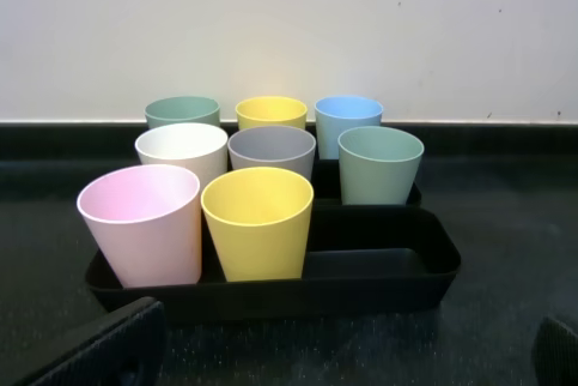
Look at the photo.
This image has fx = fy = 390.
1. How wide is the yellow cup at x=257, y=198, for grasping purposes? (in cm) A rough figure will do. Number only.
6
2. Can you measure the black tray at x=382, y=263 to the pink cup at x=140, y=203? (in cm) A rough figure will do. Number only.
20
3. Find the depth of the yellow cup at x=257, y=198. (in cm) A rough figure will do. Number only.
30
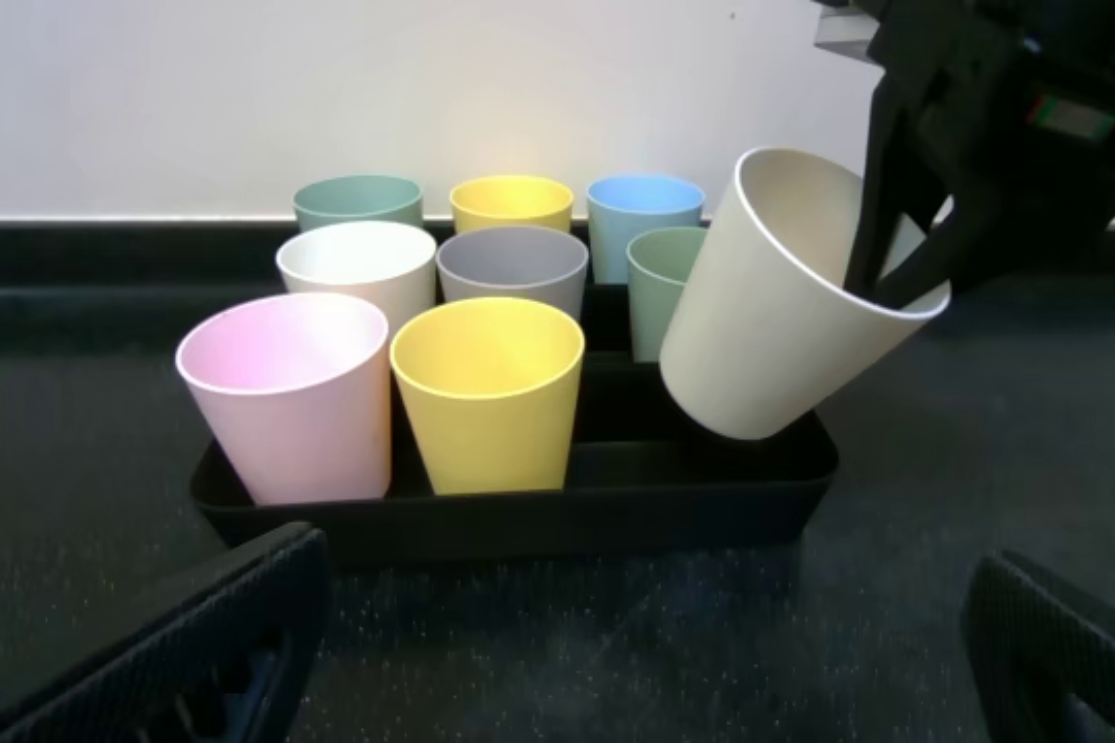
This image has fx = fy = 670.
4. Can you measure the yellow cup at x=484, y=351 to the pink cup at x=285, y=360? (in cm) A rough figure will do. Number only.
8
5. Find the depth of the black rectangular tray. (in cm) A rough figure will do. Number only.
26
